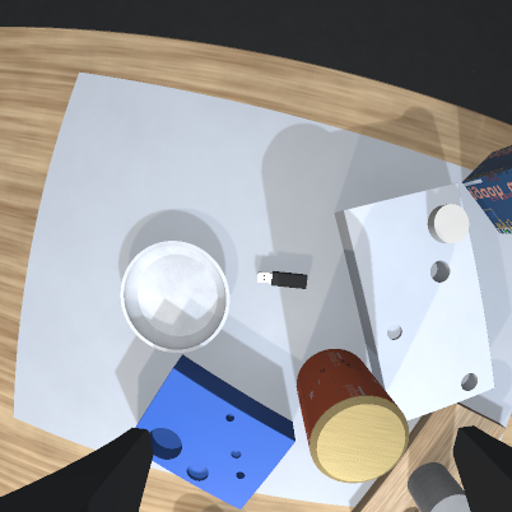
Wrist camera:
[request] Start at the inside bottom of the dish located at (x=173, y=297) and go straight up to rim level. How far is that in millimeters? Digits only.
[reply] 13
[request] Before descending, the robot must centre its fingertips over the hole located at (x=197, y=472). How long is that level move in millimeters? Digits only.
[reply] 163
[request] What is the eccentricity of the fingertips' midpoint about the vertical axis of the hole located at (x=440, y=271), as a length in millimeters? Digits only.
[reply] 133
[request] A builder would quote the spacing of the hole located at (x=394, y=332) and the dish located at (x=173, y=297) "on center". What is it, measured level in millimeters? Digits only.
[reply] 181
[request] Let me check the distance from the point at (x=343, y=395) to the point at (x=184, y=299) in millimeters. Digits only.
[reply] 166
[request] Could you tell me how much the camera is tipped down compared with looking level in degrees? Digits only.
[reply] 87
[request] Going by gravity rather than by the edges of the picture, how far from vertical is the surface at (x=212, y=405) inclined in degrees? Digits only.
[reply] 90
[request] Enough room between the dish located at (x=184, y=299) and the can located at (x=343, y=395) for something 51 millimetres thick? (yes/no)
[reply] yes
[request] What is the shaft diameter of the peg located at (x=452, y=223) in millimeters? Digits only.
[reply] 31
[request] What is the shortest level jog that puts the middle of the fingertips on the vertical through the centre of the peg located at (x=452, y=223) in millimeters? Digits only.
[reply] 150
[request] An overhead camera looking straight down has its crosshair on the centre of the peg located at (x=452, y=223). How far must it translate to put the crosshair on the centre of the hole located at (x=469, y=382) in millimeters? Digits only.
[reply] 140
